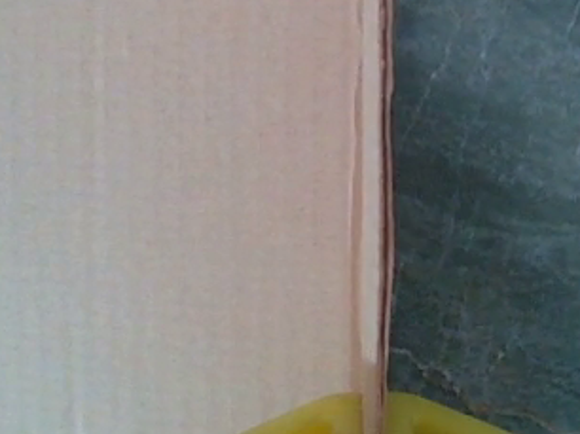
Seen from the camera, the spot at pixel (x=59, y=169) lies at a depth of 130 millimetres.
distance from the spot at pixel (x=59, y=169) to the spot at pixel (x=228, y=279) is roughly 34 millimetres
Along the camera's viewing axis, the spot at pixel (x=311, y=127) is 120 millimetres out.
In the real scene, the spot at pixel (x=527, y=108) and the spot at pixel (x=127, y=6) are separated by 68 millimetres, point to point.
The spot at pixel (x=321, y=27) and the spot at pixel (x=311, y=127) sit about 16 millimetres from each other.
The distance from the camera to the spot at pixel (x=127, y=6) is 125 millimetres.
